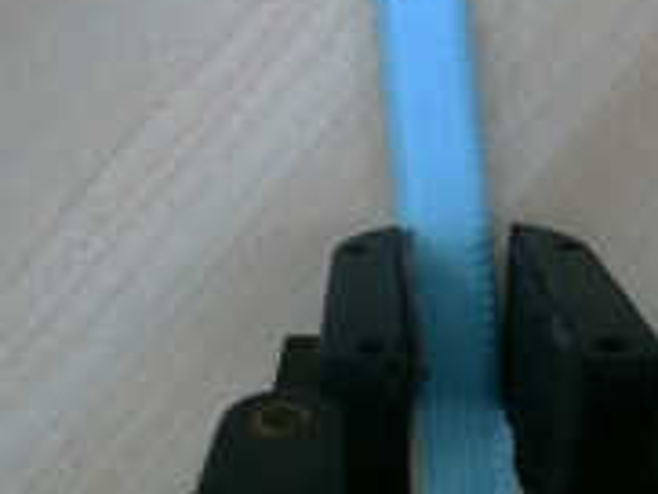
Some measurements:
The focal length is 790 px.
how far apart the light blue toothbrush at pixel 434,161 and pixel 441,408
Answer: About 31 mm
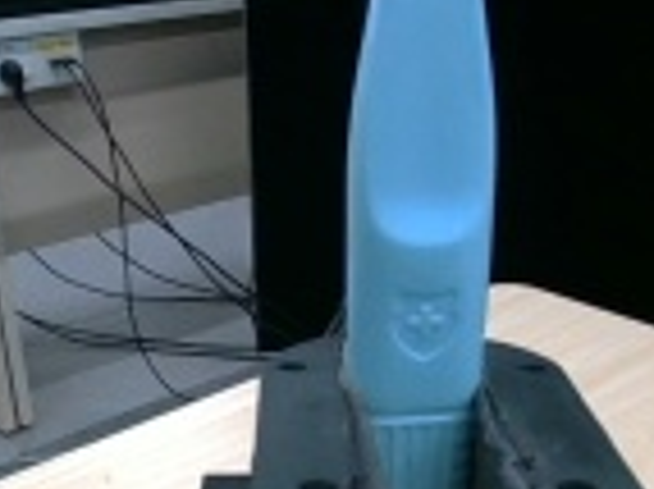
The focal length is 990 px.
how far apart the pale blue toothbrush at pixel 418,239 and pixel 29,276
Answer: About 2101 mm
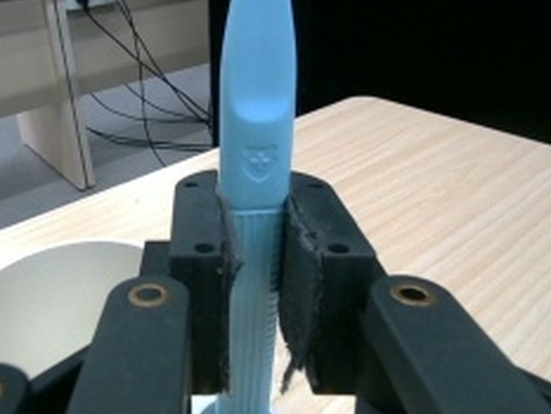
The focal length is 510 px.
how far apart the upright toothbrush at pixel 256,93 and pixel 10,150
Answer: About 2102 mm
